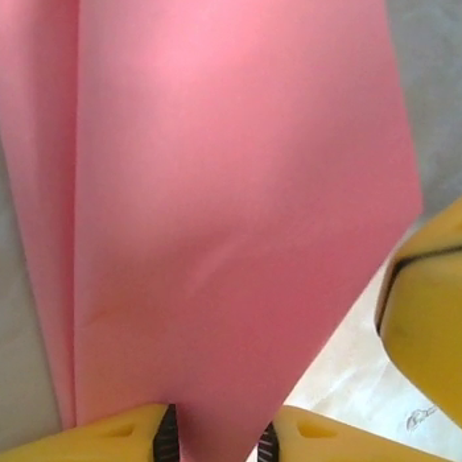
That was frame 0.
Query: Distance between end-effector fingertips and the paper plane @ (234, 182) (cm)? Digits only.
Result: 4.4
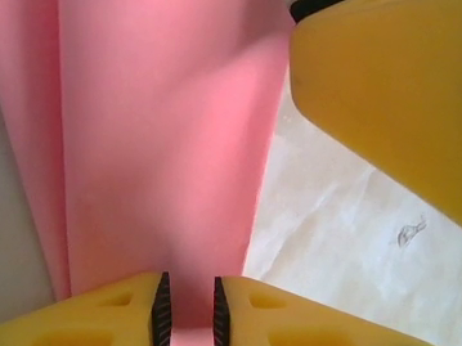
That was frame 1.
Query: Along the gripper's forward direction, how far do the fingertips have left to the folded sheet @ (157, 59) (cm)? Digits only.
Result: 1.0
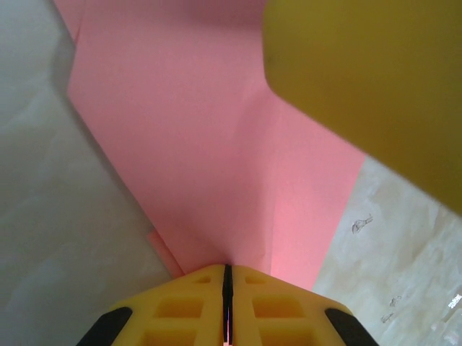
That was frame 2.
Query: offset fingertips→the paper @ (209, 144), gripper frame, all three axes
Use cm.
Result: left: 0.6 / up: 4.4 / forward: 0.7
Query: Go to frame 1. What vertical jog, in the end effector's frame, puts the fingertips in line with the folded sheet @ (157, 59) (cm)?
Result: up: 4.3
